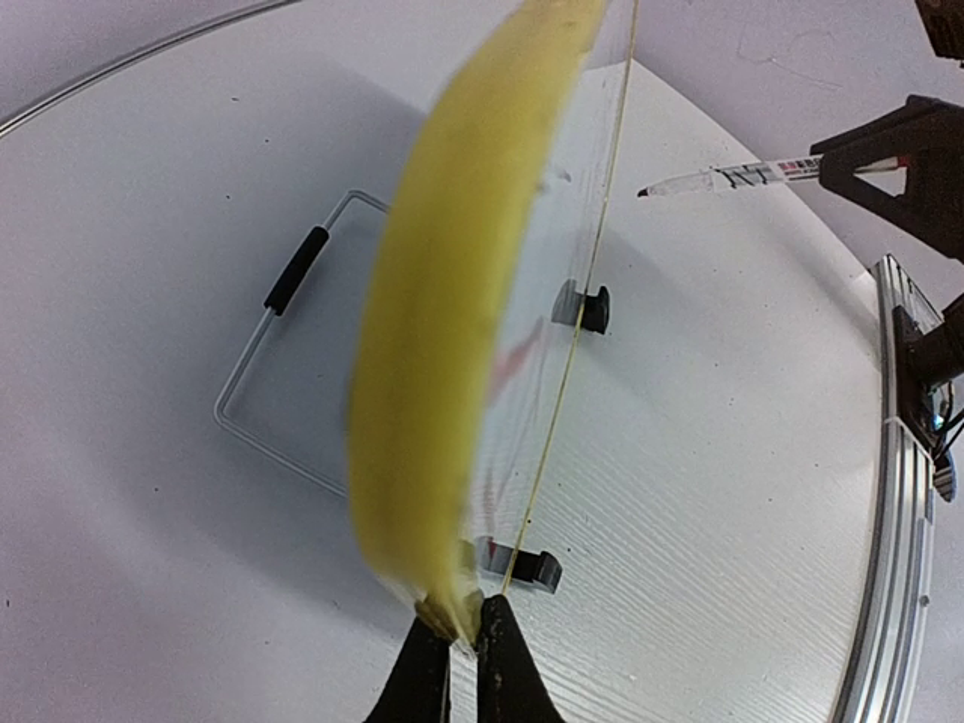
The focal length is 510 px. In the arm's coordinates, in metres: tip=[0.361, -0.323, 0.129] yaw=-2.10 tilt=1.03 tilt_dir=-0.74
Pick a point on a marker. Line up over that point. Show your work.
Marker: pixel (799, 169)
Going straight down, the gripper lands at: (377, 621)
Offset right in the image ≈ 0.130 m
Offset up in the image ≈ 0.152 m
Image right, in the arm's axes = (cos(yaw), sin(yaw)) = (cos(-2.10), sin(-2.10)) = (-0.505, -0.863)
Image up, in the arm's axes = (-sin(yaw), cos(yaw)) = (0.863, -0.505)
Move = offset right * image right + offset up * image up = 0.130 * (-0.505, -0.863) + 0.152 * (0.863, -0.505) = (0.066, -0.189) m
Goal = tip + move = (0.361, -0.323) + (0.066, -0.189) = (0.427, -0.512) m
Distance to move = sqrt(0.066^2 + (-0.189)^2) = 0.200 m
Already lined up (within 0.02 m)? 0.200 >= 0.02, so no
